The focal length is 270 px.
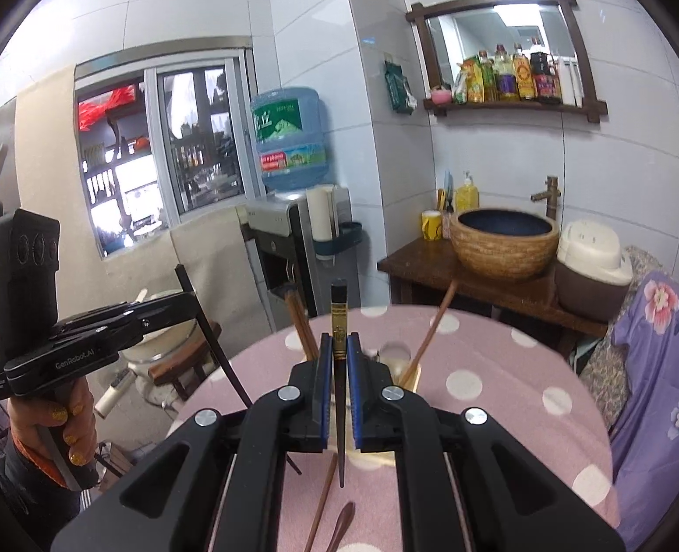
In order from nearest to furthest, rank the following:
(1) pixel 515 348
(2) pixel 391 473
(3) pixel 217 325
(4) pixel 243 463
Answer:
(4) pixel 243 463 < (2) pixel 391 473 < (1) pixel 515 348 < (3) pixel 217 325

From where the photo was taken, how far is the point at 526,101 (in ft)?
1.979

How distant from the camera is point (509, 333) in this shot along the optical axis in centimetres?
49.6

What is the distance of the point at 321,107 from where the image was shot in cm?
89.8

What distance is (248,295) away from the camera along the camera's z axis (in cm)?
117.6

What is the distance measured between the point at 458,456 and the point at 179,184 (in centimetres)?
116.4

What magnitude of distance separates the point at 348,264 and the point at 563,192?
926 mm

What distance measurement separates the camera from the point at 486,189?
0.956 meters

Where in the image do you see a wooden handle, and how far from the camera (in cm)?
[430, 334], 27.7 cm

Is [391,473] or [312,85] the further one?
[312,85]

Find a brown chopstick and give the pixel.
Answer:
(322,507)

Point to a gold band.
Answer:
[338, 323]

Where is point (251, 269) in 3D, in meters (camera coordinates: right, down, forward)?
(-0.391, -0.030, 1.157)

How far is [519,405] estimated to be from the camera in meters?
0.337

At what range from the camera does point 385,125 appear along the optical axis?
0.828 metres

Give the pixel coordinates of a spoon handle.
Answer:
(340,529)

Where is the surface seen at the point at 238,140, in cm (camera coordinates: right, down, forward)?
(-43.3, -57.9, 98.8)

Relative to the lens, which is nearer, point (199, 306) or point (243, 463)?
point (243, 463)

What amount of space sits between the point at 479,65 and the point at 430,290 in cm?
87.8

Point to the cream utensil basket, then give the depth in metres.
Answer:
(405, 375), 0.291 metres

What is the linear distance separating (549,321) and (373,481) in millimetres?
578

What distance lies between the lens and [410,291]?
0.909 metres
